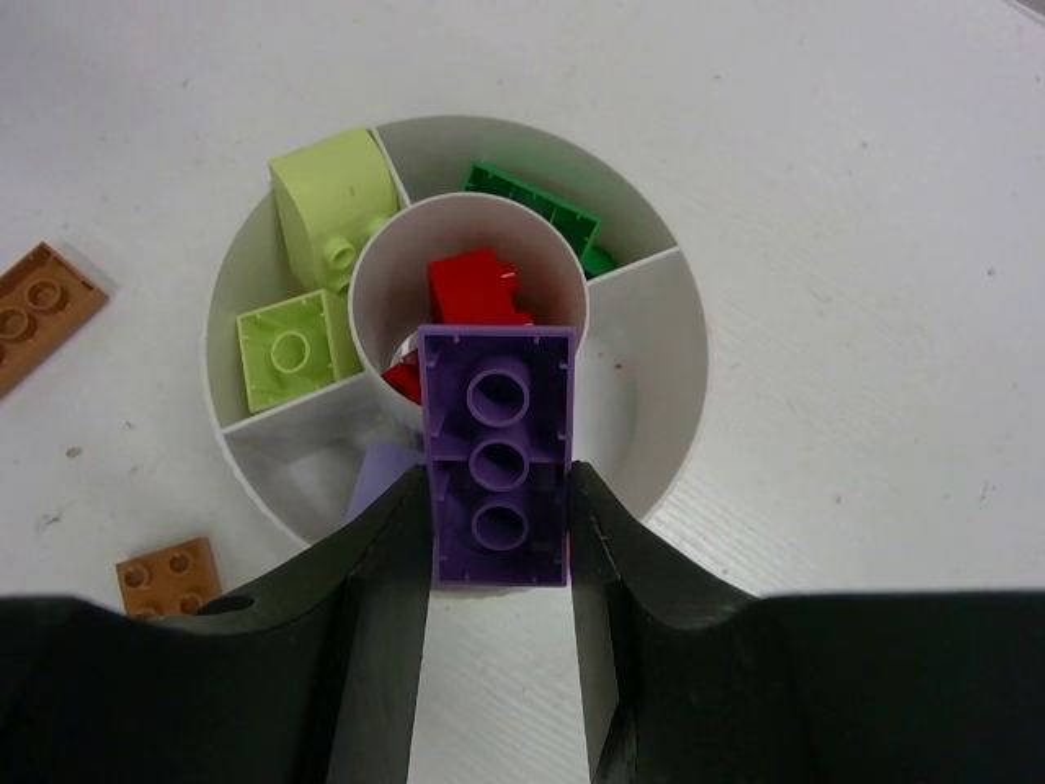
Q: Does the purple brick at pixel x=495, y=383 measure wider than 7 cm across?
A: no
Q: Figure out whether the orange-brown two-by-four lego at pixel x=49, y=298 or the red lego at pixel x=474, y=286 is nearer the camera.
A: the red lego
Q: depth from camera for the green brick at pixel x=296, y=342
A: about 19.7 cm
